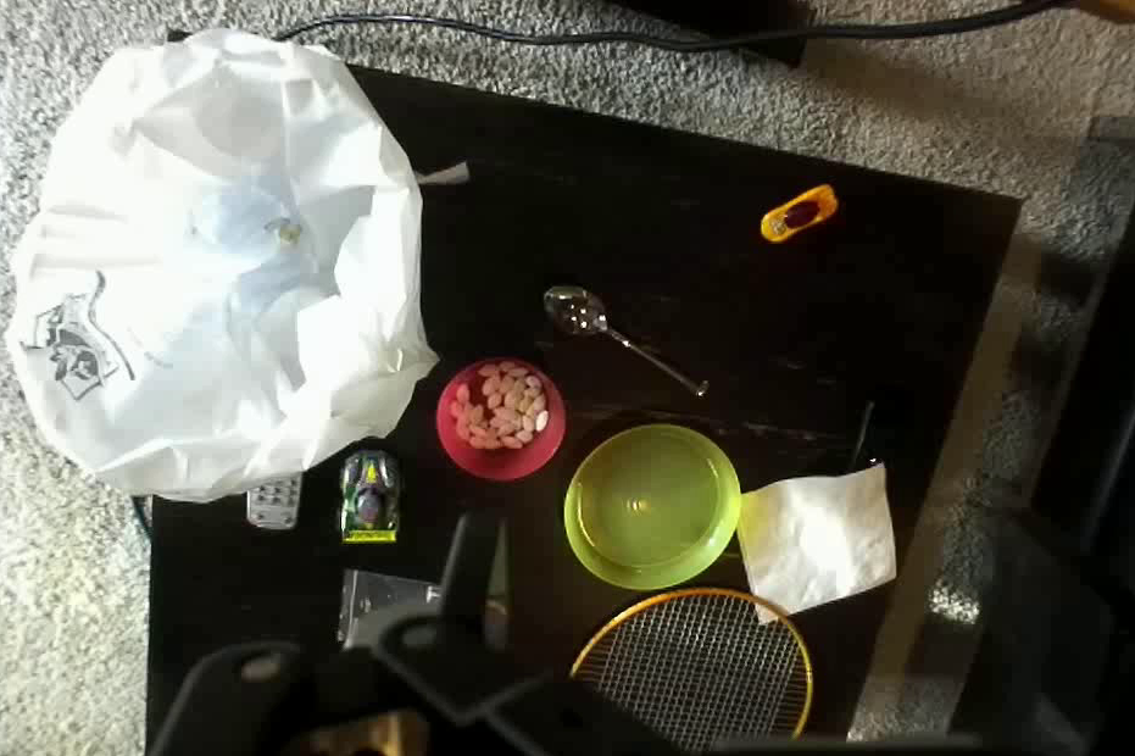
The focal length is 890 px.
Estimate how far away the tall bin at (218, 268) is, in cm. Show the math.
Real size ≈ 25.6 cm
Opposite edges: (15, 283), (419, 246)
Apparent size = √((419 − 15)² + (283 − 246)²) = 406 px
Depth = focal length × real size / apparent size = 890 × 25.6 / 406 = 56.1 cm
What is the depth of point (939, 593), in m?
1.485
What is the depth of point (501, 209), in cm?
81.7
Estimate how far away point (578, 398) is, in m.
0.889
